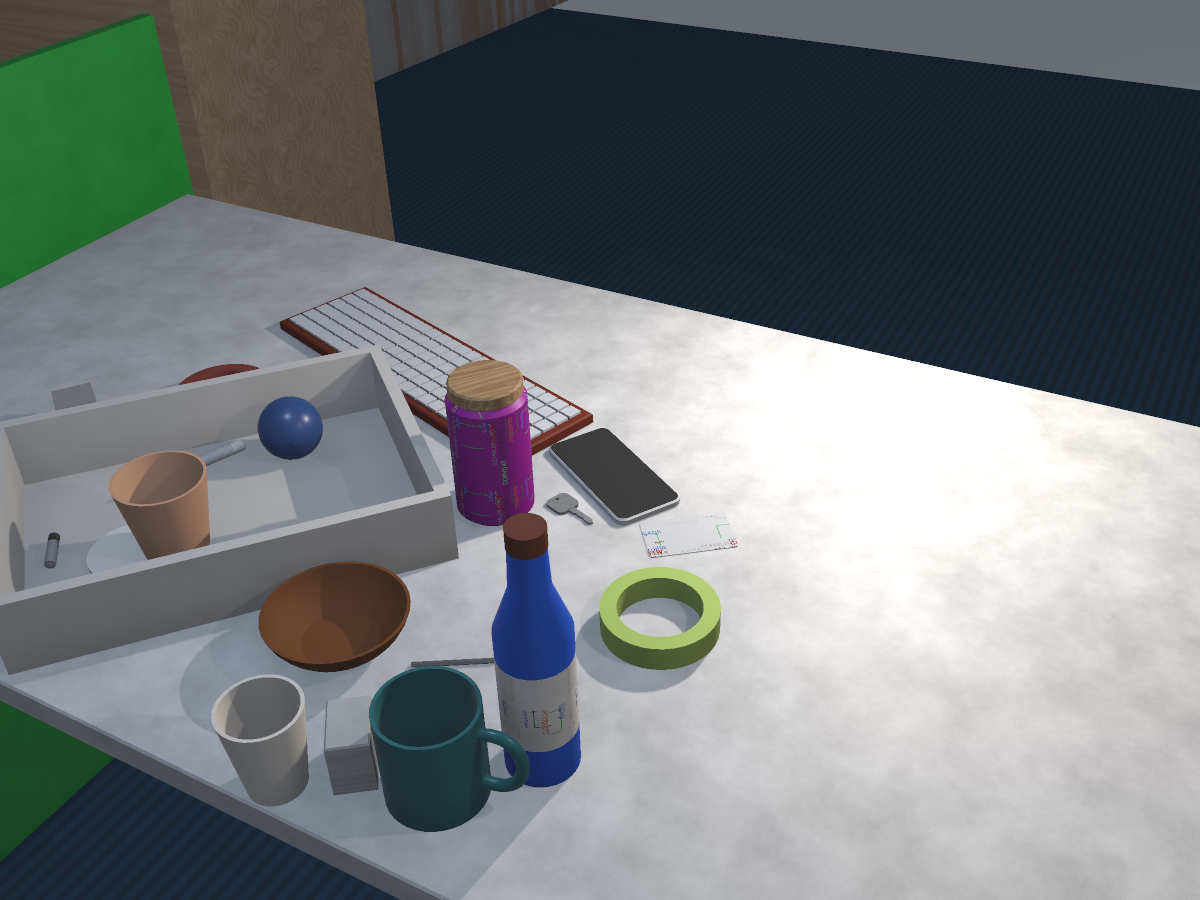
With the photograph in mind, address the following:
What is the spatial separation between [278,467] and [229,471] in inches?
2.00

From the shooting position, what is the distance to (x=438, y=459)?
1.30 metres

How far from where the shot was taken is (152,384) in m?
1.44

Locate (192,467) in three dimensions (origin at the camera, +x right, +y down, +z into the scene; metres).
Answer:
(-0.388, 0.017, 1.165)

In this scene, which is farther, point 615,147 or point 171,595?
point 615,147

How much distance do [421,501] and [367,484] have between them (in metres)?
0.17

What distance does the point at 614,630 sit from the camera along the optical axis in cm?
104.1

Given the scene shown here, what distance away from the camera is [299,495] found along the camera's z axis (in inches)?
49.01

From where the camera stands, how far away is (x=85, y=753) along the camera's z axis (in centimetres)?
201.7

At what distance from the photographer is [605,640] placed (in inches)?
41.62

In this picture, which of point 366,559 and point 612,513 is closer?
point 366,559

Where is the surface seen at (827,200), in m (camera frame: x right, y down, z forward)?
(0.725, -0.795, 3.899)

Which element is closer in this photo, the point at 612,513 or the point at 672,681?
the point at 672,681

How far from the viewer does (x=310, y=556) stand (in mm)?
1098

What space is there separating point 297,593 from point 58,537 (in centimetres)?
27.7

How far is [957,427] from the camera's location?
4.333ft

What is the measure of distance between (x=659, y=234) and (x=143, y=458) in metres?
2.72
